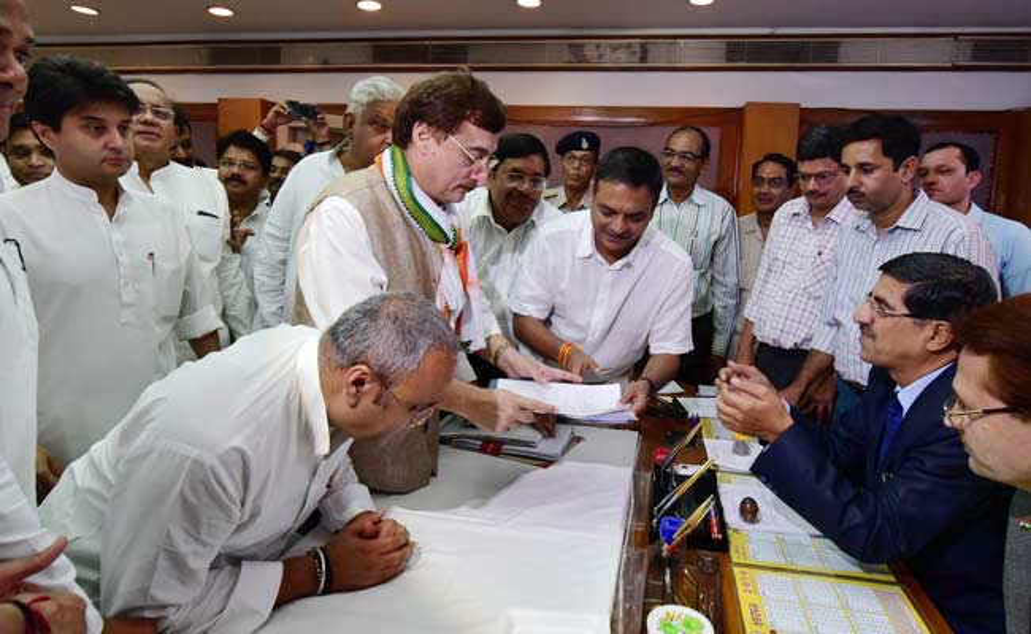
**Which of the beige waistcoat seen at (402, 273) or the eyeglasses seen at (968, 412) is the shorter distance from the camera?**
the eyeglasses

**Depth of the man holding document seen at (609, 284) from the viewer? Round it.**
roughly 2.6 m

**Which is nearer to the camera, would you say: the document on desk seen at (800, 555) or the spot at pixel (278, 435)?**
the spot at pixel (278, 435)

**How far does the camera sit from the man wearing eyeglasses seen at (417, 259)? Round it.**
roughly 1.8 m

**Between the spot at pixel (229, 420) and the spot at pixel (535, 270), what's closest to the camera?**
the spot at pixel (229, 420)

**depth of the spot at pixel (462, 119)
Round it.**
roughly 1.8 m

